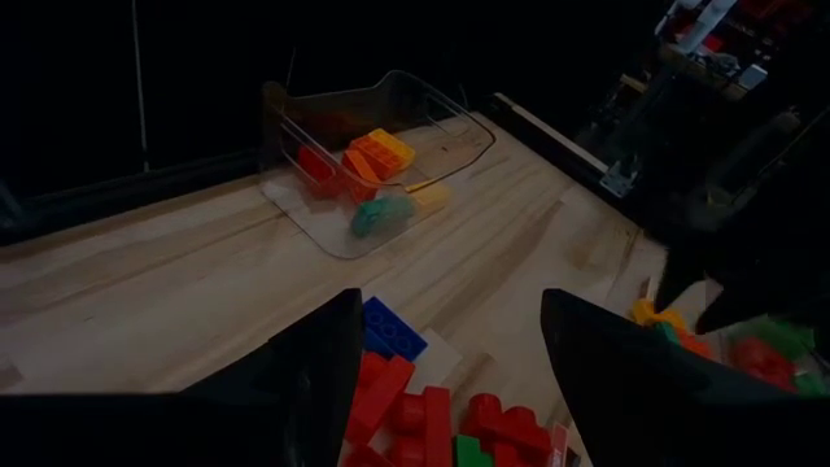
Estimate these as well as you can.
<question>wrist view, fingers at the blue brick at <384, 323>, up or down?</question>
<answer>Down in the wrist-cam view.</answer>
<question>The orange brick at <361, 192>, left of the hand or right of it?</question>
<answer>My answer: left.</answer>
<question>What forward advance puts the fingertips level with the orange brick at <361, 192>? Round it.</question>
<answer>35 centimeters from the fingertips.</answer>
<question>what's the side-to-side gap from the fingers to the blue brick at <384, 323>
Round it.</question>
<answer>Maybe 4 centimeters left.</answer>
<question>what's the forward distance to the blue brick at <384, 323> from the fingertips along the tool axis
Round it.</question>
<answer>The blue brick at <384, 323> is 22 centimeters ahead.</answer>
